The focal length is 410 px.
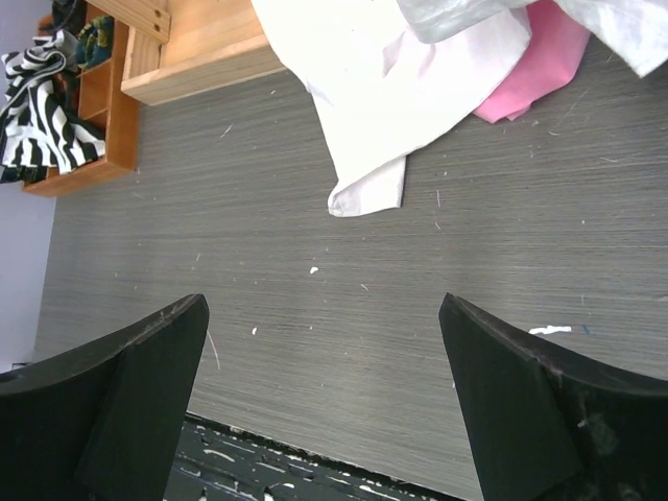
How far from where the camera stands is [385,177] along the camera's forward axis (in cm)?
40.0

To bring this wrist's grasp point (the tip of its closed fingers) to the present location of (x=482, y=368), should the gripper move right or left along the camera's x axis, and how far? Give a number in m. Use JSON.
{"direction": "right", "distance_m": 0.044}

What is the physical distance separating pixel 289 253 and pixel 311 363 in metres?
0.126

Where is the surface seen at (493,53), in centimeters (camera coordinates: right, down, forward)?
(14.0, -17.1, 34.4)

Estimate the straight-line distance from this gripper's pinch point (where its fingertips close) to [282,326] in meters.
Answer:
0.327

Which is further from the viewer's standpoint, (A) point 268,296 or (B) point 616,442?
(A) point 268,296

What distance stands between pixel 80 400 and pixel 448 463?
35.8 cm

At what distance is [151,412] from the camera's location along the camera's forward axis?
10.4 centimetres

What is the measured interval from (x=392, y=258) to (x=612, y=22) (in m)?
0.260

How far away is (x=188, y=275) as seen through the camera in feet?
1.820

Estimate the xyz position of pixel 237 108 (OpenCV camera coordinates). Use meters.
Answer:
(-0.122, -0.197, 0.547)

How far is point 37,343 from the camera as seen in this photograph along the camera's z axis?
735 mm

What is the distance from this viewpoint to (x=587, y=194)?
13.01 inches

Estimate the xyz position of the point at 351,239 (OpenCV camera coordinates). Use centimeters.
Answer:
(2.4, -1.7, 43.6)

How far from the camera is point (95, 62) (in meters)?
0.657

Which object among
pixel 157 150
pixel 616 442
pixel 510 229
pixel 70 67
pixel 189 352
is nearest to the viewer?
pixel 616 442

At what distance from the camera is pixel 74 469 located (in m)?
0.074

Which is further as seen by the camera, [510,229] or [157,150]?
[157,150]

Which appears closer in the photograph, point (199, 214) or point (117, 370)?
point (117, 370)

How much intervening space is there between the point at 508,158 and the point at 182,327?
13.15 inches

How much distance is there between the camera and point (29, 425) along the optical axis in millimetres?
62

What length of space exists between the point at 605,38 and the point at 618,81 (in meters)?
0.187

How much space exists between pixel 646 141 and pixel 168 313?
1.207ft

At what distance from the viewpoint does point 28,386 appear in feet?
0.220

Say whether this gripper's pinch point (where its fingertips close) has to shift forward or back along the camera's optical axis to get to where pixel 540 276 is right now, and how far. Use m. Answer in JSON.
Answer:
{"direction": "forward", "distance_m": 0.191}

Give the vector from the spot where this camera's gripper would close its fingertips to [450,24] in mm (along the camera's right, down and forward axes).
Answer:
(73, -152, 87)

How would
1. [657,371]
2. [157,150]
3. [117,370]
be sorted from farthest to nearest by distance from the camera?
[157,150]
[657,371]
[117,370]
